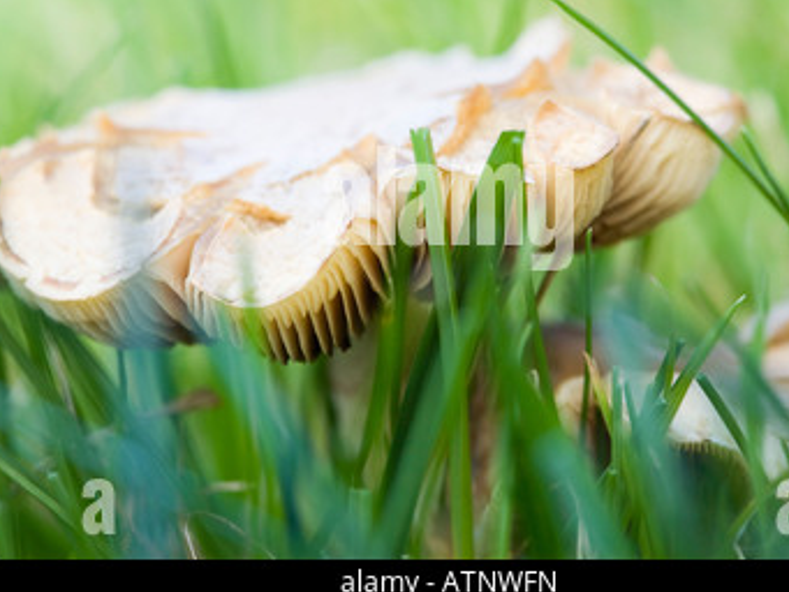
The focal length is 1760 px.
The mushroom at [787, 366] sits 7 inches from the camera.
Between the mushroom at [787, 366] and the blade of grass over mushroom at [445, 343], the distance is 2 inches.
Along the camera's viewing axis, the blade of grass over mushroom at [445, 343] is 6 inches out.
